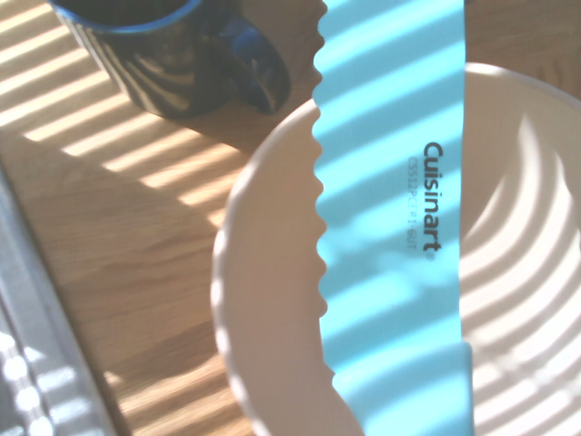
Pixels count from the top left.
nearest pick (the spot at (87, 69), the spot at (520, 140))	the spot at (520, 140)
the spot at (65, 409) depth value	28 centimeters
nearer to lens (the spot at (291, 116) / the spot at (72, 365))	the spot at (291, 116)
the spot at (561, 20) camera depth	33 centimeters
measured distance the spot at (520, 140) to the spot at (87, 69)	24 centimeters
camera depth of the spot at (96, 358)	29 centimeters
